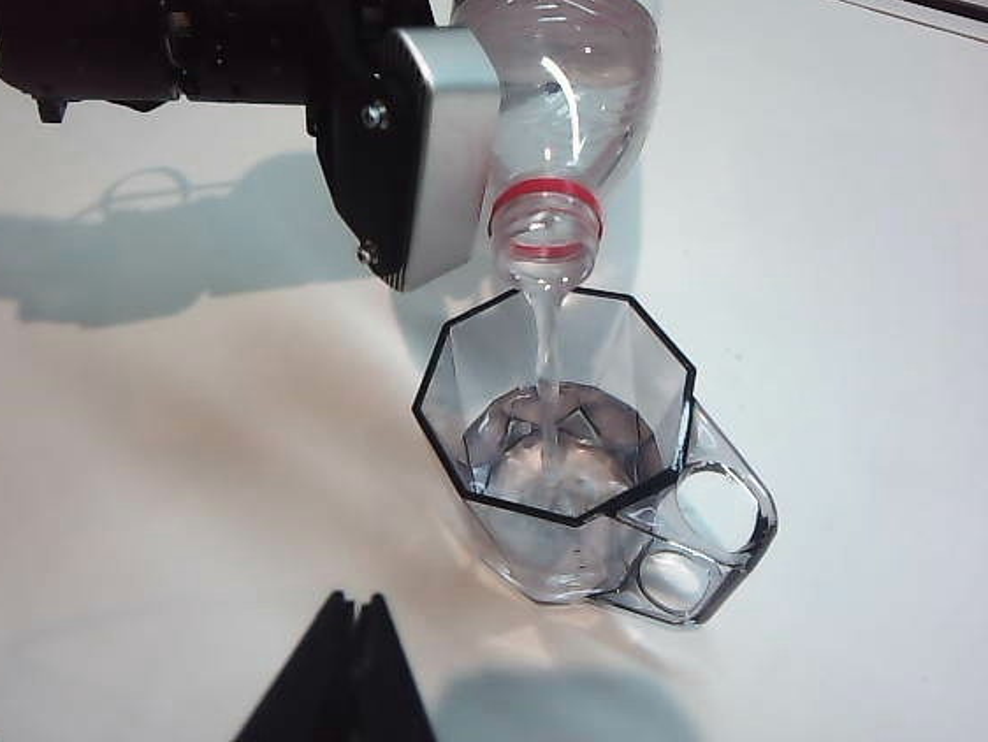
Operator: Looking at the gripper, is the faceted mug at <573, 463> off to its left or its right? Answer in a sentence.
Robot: From the hand's current position, the faceted mug at <573, 463> is to the right.
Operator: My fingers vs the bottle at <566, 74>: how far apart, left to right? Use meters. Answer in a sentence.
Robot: To be in line with the bottle at <566, 74>, the fingertips should slide 0.041 m right.
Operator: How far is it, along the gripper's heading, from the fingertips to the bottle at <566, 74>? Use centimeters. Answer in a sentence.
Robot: Looking down the gripper's axis, the fingertips are behind the bottle at <566, 74> by 15.4 cm.
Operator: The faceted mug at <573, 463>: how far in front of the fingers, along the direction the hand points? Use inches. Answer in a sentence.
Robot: In the pointing direction, the distance still to close between the jaws and the faceted mug at <573, 463> is 7.2 in.
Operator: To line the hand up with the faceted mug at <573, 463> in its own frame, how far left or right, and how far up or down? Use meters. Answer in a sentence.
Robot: To center the faceted mug at <573, 463> on the tool axis, the gripper moves 0.061 m right and 0.135 m down.
